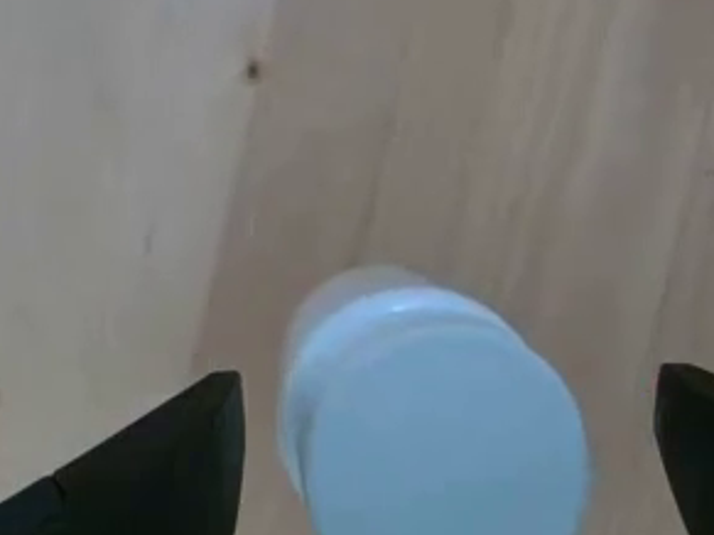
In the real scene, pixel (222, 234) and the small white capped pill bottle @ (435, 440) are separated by 0.082 m, point to point.
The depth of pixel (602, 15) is 0.168 m.
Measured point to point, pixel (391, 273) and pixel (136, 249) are 0.052 m apart.
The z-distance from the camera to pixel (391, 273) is 0.164 m.
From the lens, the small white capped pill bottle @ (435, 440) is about 0.097 m away.
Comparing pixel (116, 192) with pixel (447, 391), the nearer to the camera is pixel (447, 391).
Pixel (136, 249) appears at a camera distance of 0.163 m.
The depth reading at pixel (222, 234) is 0.164 m.
